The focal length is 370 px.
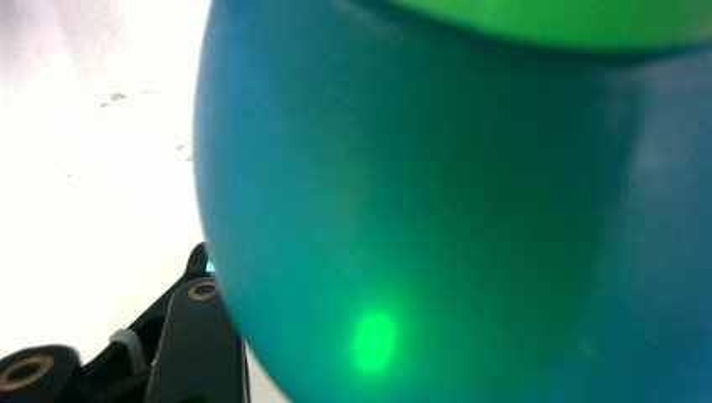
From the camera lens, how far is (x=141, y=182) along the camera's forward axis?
209 mm

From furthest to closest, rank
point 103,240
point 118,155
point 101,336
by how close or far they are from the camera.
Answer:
point 118,155 > point 103,240 > point 101,336

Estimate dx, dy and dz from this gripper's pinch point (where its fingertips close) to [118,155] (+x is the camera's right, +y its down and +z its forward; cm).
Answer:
(-15.1, -3.7, 10.5)

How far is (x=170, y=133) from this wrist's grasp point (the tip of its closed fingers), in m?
0.174

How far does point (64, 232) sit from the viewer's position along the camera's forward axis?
0.195 metres

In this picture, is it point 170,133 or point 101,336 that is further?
point 170,133

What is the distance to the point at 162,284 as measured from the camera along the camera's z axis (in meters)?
0.183

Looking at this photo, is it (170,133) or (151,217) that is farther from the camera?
(170,133)

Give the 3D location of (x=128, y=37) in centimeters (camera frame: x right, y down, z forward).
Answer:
(-16.5, -12.0, 26.3)

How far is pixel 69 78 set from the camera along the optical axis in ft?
0.803

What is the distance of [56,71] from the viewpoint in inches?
9.77

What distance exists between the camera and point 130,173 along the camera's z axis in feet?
0.693

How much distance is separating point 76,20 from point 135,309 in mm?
234

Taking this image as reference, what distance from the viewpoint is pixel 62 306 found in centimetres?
17.7

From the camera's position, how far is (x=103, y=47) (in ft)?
0.847

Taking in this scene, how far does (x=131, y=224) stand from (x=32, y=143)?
93 millimetres

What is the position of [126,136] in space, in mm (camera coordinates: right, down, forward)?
(-140, -40, 223)

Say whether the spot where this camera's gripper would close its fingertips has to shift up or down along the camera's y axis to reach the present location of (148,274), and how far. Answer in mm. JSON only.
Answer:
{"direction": "down", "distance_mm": 29}

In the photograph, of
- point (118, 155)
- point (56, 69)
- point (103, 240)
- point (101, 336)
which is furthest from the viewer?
point (56, 69)

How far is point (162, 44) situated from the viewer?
10.24 inches

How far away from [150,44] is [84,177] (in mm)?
111

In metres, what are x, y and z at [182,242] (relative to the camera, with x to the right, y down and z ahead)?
(-0.091, 0.021, 0.192)

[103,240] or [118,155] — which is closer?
[103,240]

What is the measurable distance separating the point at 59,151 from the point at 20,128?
0.035m

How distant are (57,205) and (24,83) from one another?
0.351 feet

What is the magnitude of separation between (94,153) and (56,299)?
3.43 inches
